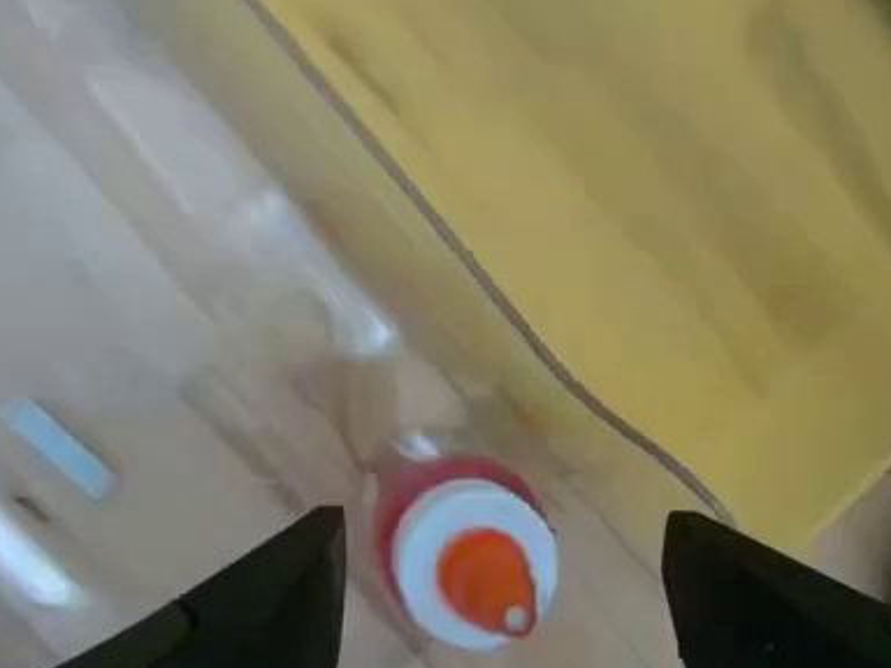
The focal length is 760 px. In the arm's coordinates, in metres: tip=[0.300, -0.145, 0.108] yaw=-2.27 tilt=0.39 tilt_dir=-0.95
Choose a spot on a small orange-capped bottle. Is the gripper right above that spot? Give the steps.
Small orange-capped bottle: at (472, 555)
Going straight down, the gripper lands at: (494, 527)
Gap right in the picture ≈ -0.004 m
Gap up in the picture ≈ -0.005 m
Picture right, in the arm's axes = (cos(yaw), sin(yaw)) = (cos(-2.27), sin(-2.27)) = (-0.644, -0.765)
Picture up, in the arm's axes = (-sin(yaw), cos(yaw)) = (0.765, -0.644)
Move = gap right × picture right + gap up × picture up = -0.004 × (-0.644, -0.765) + (-0.005) × (0.765, -0.644) = (-0.001, 0.006) m
Goal = tip + move = (0.300, -0.145) + (-0.001, 0.006) = (0.299, -0.139) m
Length of the move = √((-0.001)² + 0.006²) = 0.006 m
Lined up (within 0.02 m)? 0.006 < 0.02, so yes
